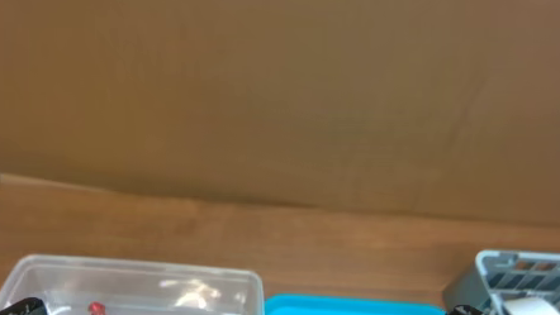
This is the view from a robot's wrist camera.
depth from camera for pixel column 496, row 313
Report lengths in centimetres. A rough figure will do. 55 centimetres.
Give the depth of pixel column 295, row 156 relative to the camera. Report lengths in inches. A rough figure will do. 27 inches.
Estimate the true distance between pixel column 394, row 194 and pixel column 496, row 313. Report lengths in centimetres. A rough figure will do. 26 centimetres.
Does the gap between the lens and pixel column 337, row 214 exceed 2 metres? No.
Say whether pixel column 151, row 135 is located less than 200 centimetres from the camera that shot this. Yes.
